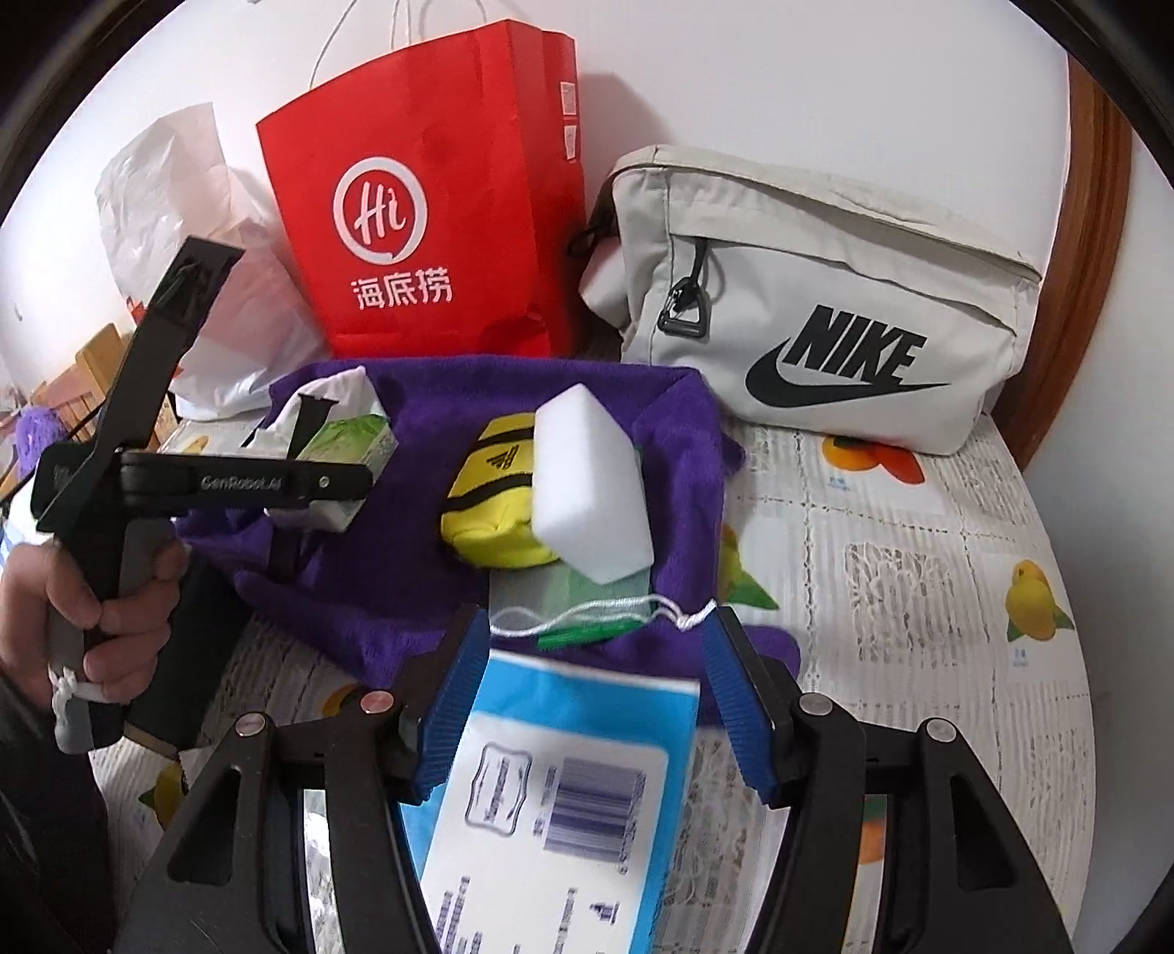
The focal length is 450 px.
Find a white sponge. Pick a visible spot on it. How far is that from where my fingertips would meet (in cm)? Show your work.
Where the fingertips would meet: at (600, 623), depth ≈ 12.9 cm
White sponge: at (594, 492), depth ≈ 17.0 cm
Forward = object depth - fingertip depth = 17.0 - 12.9 = 4.1 cm
Right of the fingertips ≈ -0.2 cm
Down from the fingertips ≈ -3.9 cm
Straight-line distance = √(forward² + right² + down²) = √(4.1² + (-0.2)² + (-3.9)²) = 5.7 cm
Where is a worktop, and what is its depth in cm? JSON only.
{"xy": [916, 557], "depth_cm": 22.4}
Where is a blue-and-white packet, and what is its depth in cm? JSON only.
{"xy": [557, 800], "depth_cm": 11.1}
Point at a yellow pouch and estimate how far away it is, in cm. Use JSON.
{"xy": [499, 505], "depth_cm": 21.2}
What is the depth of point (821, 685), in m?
0.183
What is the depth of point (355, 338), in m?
0.339
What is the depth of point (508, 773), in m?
0.116
